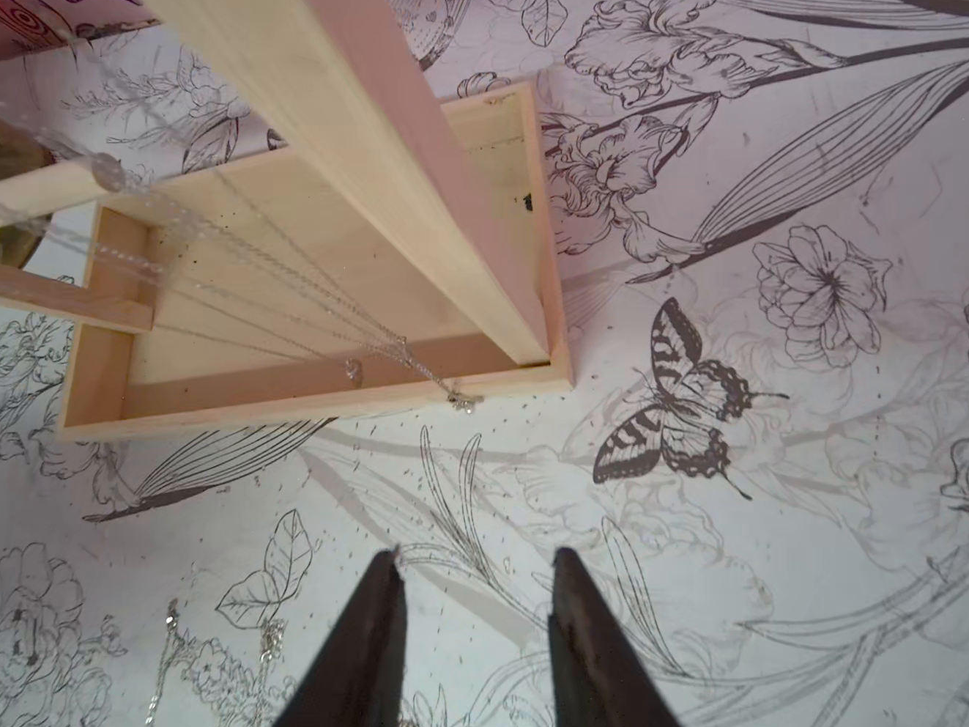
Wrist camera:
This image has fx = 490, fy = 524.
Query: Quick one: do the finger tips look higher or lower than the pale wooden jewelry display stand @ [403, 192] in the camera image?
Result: lower
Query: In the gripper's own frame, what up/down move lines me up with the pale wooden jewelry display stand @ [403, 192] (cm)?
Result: up: 6.4 centimeters
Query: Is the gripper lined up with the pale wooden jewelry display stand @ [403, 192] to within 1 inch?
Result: no
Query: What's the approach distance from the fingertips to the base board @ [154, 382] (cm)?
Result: approx. 20.6 centimeters
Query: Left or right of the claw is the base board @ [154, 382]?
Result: left
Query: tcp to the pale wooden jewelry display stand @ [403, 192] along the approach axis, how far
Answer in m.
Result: approx. 0.026 meters
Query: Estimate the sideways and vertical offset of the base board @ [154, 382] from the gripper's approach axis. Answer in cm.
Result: left: 21.3 centimeters, down: 10.5 centimeters
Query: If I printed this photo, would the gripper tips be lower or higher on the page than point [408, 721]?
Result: higher
